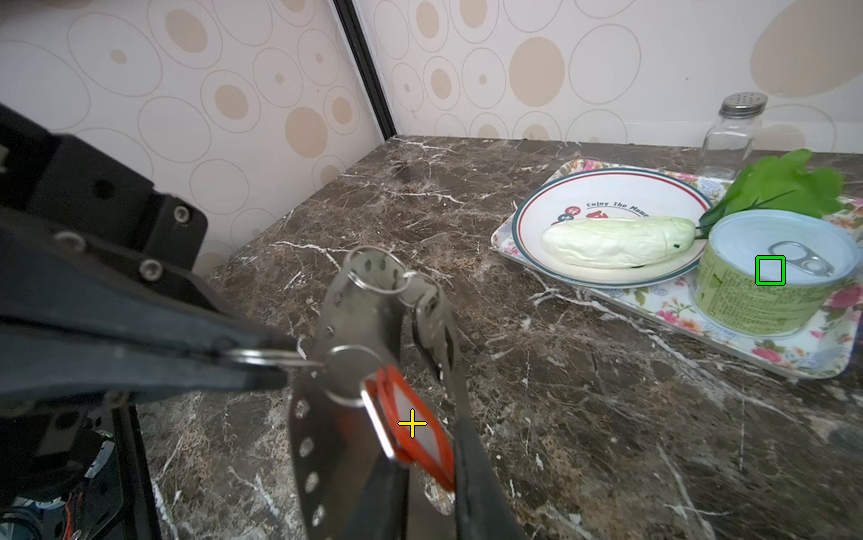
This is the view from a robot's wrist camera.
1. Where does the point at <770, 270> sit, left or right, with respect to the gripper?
right
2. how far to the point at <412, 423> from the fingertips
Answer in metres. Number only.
0.017
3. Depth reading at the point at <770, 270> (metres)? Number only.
0.210
